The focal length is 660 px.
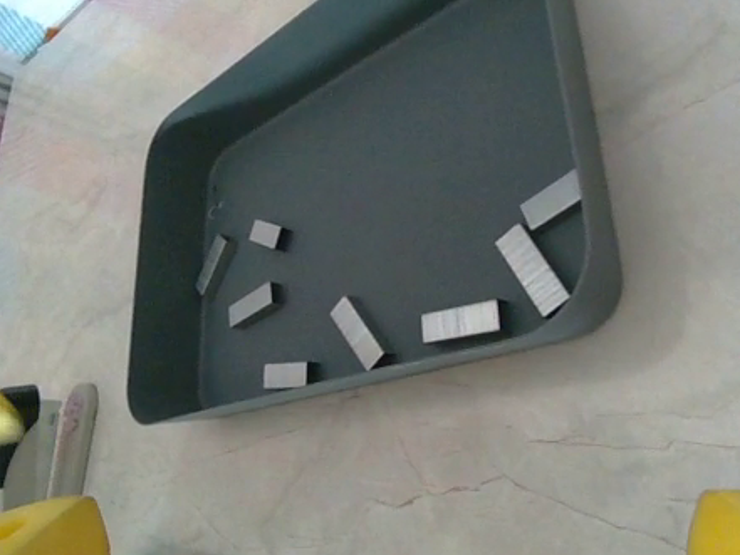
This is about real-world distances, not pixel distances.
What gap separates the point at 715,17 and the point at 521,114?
2.96 inches

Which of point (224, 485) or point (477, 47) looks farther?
point (224, 485)

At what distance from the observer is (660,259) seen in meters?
0.21

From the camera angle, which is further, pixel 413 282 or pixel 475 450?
pixel 413 282

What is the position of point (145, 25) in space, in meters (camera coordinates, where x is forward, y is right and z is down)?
(0.567, -0.192, -0.215)

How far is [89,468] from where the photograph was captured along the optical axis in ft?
1.50

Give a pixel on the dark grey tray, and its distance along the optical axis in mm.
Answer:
[393,128], 314 mm

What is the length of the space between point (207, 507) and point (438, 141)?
22.7 cm

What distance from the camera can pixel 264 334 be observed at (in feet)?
1.14

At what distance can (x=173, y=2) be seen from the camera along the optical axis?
21.17 inches

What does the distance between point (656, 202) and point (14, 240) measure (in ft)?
2.15

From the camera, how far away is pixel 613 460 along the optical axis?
0.691 feet

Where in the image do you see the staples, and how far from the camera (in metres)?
(460, 322), 0.253 metres

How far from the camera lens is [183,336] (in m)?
0.38

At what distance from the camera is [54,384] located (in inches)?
20.84

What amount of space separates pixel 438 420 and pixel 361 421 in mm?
43

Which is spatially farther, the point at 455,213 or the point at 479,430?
the point at 455,213

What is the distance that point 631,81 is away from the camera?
0.24 metres

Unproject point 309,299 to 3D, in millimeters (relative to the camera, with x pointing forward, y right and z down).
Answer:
(329, -30, 11)
